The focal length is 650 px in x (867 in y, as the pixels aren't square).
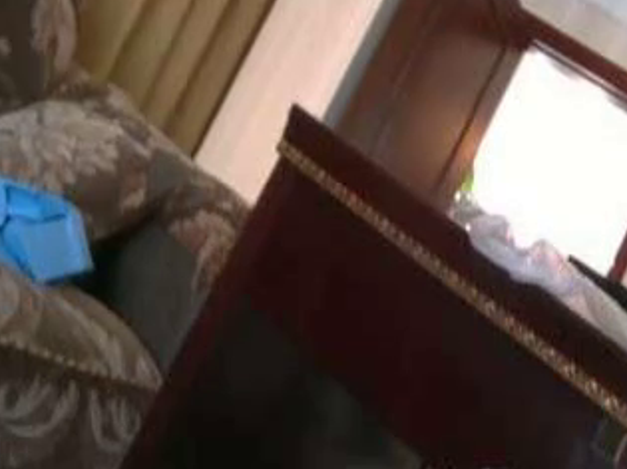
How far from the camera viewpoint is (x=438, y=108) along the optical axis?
2.879m

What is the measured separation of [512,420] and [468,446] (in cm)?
4.6

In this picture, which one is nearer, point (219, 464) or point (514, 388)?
point (514, 388)

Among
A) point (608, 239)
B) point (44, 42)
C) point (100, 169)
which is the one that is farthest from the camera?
point (608, 239)

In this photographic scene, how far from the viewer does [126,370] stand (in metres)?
1.170

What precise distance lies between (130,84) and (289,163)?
247.9 cm

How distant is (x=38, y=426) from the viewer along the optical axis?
1010 millimetres

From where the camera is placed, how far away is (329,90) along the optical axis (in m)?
2.668

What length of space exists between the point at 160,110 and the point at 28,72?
164.1 centimetres

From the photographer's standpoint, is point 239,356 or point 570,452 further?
point 239,356

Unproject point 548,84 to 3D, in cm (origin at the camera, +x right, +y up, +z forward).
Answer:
(114.9, 56.2, 306.2)

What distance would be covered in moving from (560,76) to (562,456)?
2.771 m

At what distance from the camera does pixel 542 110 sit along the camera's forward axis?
305.3cm

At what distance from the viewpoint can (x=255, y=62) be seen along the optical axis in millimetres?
2913

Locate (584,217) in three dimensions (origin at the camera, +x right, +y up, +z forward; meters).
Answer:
(1.248, 0.066, 2.839)

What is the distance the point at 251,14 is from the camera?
3.288 m

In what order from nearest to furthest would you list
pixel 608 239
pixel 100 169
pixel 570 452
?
1. pixel 570 452
2. pixel 100 169
3. pixel 608 239

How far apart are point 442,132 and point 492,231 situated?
7.812 feet

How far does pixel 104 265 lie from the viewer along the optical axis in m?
1.402

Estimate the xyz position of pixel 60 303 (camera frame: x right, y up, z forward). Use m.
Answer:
(-0.387, -0.084, 1.121)

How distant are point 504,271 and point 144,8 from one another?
2.684m

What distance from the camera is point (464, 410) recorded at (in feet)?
1.993

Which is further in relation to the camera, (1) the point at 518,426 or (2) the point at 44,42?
(2) the point at 44,42
